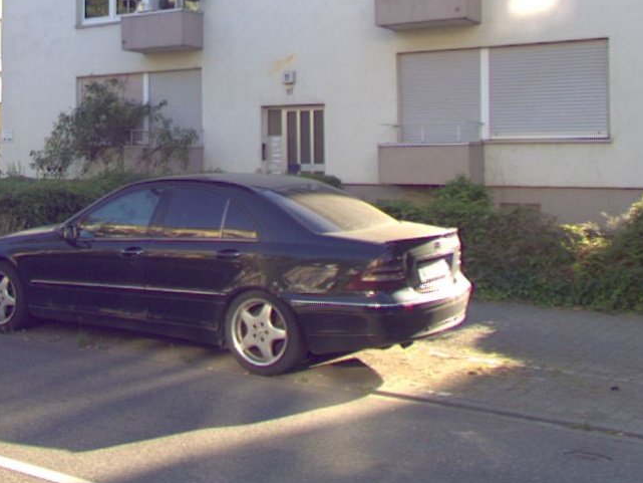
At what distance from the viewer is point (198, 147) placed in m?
21.2

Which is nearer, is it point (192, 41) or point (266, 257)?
point (266, 257)

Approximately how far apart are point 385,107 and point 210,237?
12.4 m

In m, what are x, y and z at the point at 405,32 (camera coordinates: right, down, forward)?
(1.52, -3.77, 19.26)

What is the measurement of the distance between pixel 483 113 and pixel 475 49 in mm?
1113

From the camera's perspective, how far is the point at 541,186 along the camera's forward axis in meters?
18.5

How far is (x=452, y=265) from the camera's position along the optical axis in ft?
25.9

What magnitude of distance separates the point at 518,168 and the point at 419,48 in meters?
2.71

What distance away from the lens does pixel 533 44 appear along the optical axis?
18.4 metres

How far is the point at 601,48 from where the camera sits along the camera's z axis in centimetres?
1793

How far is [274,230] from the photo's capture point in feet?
24.3

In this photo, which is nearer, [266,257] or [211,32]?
[266,257]

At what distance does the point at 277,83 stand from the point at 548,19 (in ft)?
17.0

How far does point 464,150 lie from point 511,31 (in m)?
2.19

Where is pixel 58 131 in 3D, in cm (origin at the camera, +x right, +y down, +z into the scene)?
(-615, -249, 2318)

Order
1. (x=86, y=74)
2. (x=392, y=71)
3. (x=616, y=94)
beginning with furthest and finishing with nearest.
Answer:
(x=86, y=74) → (x=392, y=71) → (x=616, y=94)

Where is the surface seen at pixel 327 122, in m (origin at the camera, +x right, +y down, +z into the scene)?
(0.09, -2.26, 20.04)

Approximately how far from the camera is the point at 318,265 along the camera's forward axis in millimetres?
7345

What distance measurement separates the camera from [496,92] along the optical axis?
18746mm

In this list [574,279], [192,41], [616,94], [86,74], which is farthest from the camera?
[86,74]

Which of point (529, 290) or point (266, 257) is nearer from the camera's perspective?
point (266, 257)

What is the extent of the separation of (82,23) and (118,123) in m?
3.54

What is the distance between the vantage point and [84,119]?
21205mm
